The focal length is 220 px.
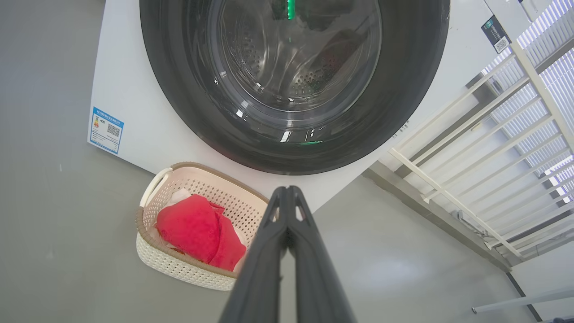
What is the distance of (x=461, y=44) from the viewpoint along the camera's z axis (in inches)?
14.53

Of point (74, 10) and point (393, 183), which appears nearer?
point (74, 10)

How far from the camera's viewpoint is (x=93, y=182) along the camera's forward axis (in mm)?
506

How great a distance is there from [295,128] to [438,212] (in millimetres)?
1947

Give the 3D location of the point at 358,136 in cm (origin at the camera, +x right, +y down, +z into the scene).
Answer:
(14.5, -7.9, 44.9)

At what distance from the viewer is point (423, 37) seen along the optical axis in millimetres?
335

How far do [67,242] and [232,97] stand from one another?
0.44 m

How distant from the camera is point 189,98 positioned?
0.41m

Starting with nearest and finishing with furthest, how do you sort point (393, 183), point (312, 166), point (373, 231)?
1. point (312, 166)
2. point (373, 231)
3. point (393, 183)

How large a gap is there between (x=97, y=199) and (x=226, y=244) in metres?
0.32

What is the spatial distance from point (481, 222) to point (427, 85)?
2.44m

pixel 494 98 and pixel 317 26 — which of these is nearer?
pixel 317 26

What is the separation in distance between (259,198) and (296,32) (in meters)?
0.40

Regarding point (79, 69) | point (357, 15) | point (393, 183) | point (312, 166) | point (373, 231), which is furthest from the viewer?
point (393, 183)

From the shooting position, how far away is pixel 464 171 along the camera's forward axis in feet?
5.70

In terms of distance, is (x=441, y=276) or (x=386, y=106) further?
(x=441, y=276)

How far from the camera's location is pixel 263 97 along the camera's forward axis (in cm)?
48.4

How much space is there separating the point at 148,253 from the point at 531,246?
3518mm

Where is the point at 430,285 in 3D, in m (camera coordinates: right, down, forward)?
(0.776, 0.604, 1.165)

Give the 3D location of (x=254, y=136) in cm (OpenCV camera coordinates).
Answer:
(-7.1, -8.2, 47.2)

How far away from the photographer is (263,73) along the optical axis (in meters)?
0.46

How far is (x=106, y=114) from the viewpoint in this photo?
47.8cm

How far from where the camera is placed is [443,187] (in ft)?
6.05
